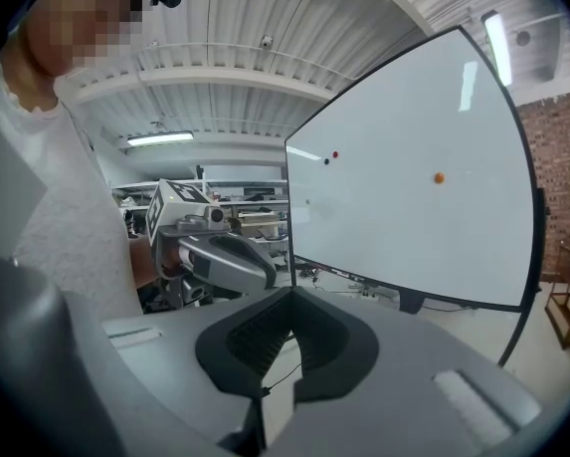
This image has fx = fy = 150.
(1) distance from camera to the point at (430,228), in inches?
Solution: 14.3 inches
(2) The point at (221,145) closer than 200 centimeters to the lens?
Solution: No
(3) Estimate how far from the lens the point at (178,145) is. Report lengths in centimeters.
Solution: 249.5 centimeters
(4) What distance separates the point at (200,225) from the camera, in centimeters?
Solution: 16.9 centimeters
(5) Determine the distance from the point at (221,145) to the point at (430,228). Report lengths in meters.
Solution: 3.552 meters
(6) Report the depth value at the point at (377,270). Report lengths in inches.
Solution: 21.7 inches
